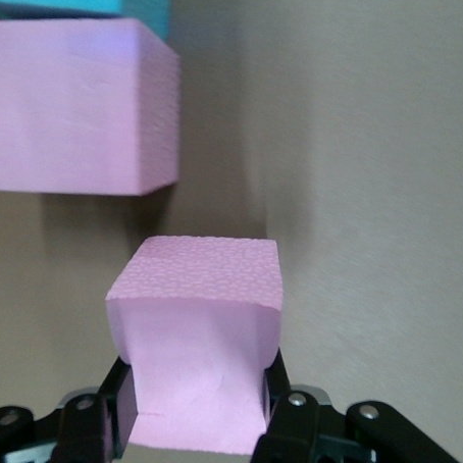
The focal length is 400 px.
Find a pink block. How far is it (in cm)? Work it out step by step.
Pixel: (195, 304)
Edges: (116, 341), (278, 347)
Span in pixels = √((278 - 116)² + (347 - 341)²) = 162 px
Actual span ≈ 5.7 cm
Depth = focal length × actual span / span in pixels = 400 × 5.7 / 162 = 14.1 cm
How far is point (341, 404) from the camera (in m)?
0.21
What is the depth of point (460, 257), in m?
0.19
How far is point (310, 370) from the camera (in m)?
0.21
